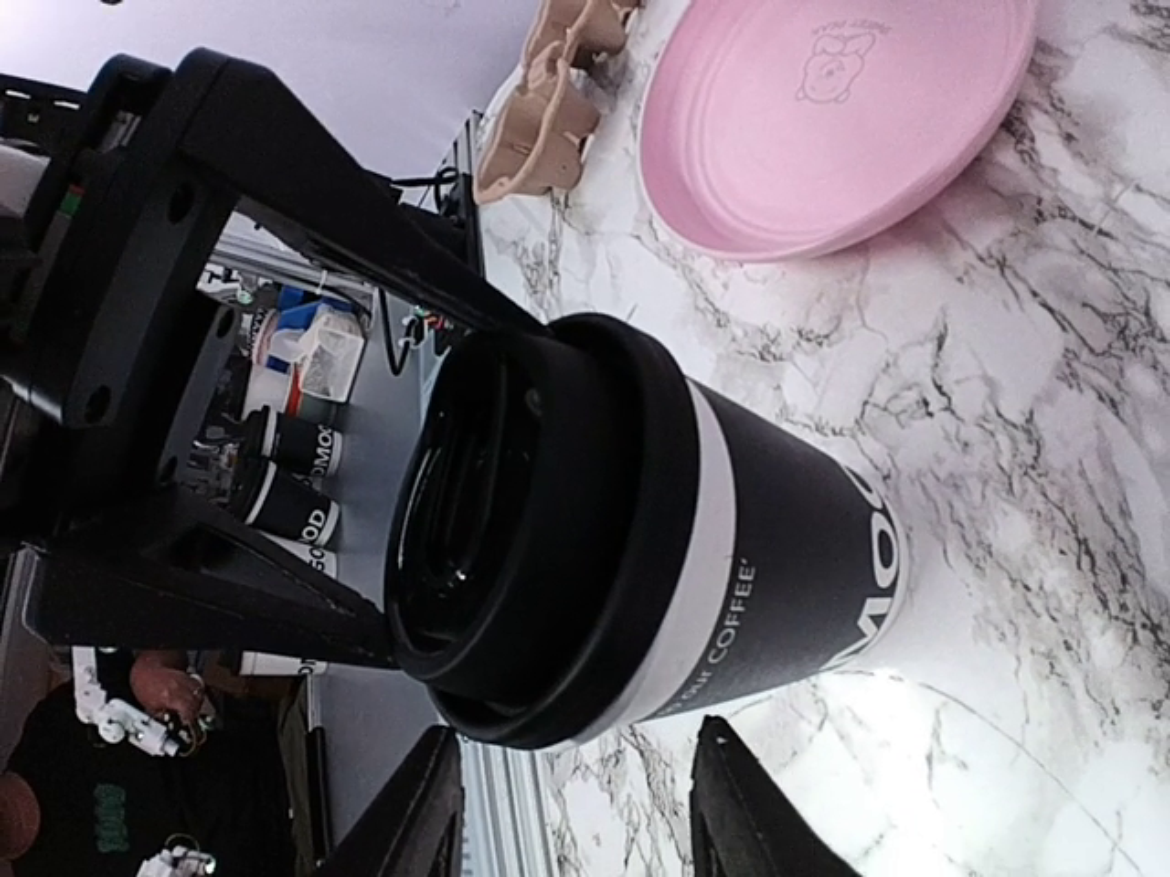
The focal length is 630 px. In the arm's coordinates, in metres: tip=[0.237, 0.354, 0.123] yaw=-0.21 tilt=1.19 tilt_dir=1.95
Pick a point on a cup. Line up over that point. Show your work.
Cup: pixel (618, 552)
Spot straight below the gripper: (577, 753)
Error right in the picture ≈ 0.016 m
Error up in the picture ≈ 0.030 m
Picture right, in the arm's axes = (cos(yaw), sin(yaw)) = (cos(-0.21), sin(-0.21)) = (0.978, -0.208)
Picture up, in the arm's axes = (-sin(yaw), cos(yaw)) = (0.208, 0.978)
Move = error right * picture right + error up * picture up = 0.016 * (0.978, -0.208) + 0.030 * (0.208, 0.978) = (0.022, 0.026) m
Target = tip + move = (0.237, 0.354) + (0.022, 0.026) = (0.259, 0.380) m
Distance to move = sqrt(0.022^2 + 0.026^2) = 0.034 m
Lined up to begin with (within 0.02 m)? 0.034 >= 0.02, so no
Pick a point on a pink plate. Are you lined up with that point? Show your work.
Pink plate: pixel (807, 123)
Spot straight below the gripper: (577, 753)
Error right in the picture ≈ 0.022 m
Error up in the picture ≈ 0.213 m
Picture right, in the arm's axes = (cos(yaw), sin(yaw)) = (cos(-0.21), sin(-0.21)) = (0.978, -0.208)
Picture up, in the arm's axes = (-sin(yaw), cos(yaw)) = (0.208, 0.978)
Move = error right * picture right + error up * picture up = 0.022 * (0.978, -0.208) + 0.213 * (0.208, 0.978) = (0.066, 0.204) m
Target = tip + move = (0.237, 0.354) + (0.066, 0.204) = (0.303, 0.558) m
Distance to move = sqrt(0.066^2 + 0.204^2) = 0.214 m
Lined up (within 0.02 m)? 0.214 >= 0.02, so no
